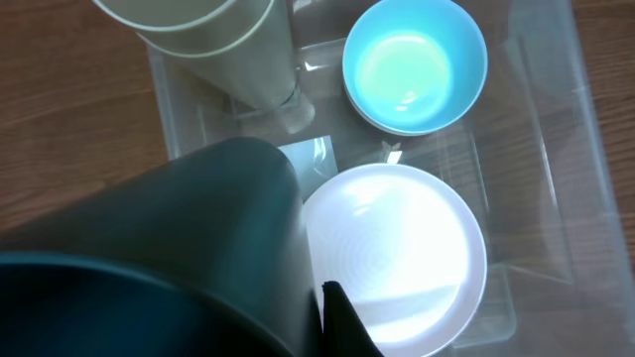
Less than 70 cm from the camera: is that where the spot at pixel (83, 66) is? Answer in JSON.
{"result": true}
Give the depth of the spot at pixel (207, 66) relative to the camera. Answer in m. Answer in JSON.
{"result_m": 0.191}
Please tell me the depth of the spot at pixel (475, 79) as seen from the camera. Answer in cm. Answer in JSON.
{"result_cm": 27.6}
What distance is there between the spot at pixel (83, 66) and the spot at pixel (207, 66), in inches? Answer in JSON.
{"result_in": 10.7}
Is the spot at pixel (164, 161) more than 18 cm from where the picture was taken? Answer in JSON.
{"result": true}
